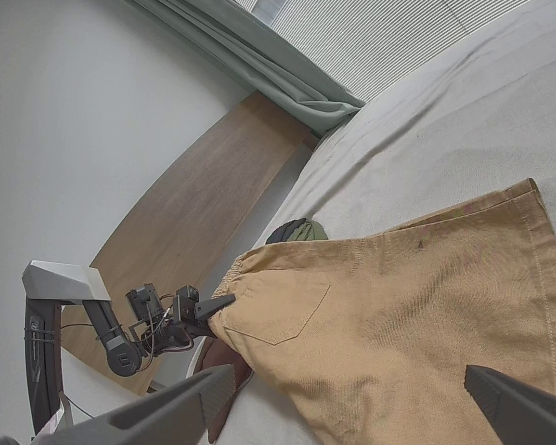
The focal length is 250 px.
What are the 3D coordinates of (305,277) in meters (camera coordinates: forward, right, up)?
(0.349, 0.037, -0.077)

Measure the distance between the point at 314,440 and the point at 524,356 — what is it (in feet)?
0.747

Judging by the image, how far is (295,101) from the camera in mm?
1241

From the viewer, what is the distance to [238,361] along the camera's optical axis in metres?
0.438

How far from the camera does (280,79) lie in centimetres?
120.6

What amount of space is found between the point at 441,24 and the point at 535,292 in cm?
117.5

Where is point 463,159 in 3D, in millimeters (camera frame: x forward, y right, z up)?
(278, 249, 95)

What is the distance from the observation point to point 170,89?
1.195m

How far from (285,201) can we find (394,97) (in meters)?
0.594

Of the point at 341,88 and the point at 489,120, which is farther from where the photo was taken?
the point at 341,88

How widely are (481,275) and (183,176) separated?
1101mm

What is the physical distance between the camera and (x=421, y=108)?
0.514m

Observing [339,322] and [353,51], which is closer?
[339,322]

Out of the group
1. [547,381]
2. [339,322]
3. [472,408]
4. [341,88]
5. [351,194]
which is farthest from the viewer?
[341,88]

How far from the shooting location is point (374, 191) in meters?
0.448

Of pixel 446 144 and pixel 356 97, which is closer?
pixel 446 144

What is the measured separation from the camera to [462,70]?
467 mm

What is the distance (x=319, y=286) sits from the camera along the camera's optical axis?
1.049 ft

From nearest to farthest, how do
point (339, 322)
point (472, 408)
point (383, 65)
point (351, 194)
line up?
point (472, 408), point (339, 322), point (351, 194), point (383, 65)

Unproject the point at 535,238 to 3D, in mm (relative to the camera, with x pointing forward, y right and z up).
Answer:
(125, 194, -8)

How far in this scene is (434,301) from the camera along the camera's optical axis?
0.183m

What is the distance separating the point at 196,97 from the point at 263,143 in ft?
1.408

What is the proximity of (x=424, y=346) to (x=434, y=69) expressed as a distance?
0.887 meters
